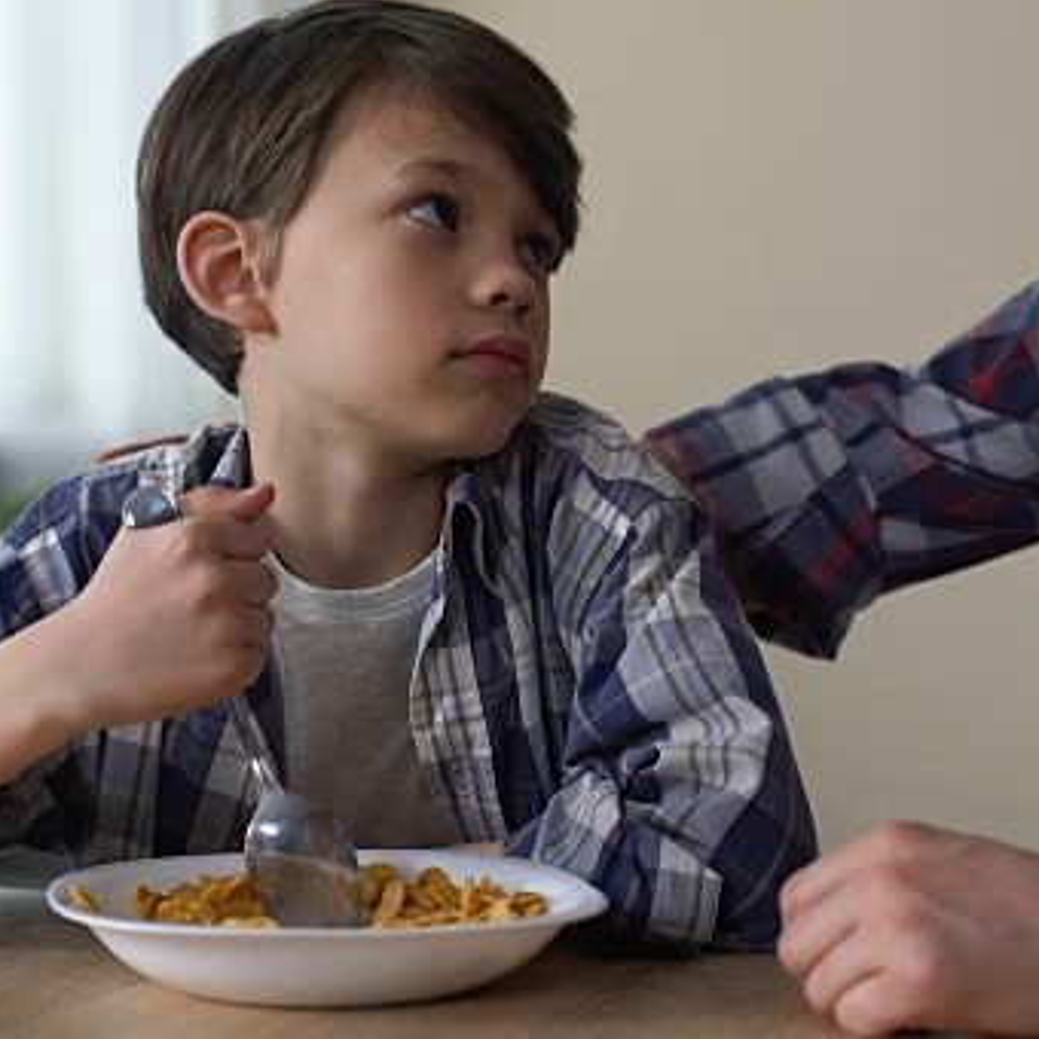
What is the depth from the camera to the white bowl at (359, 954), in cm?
111.0
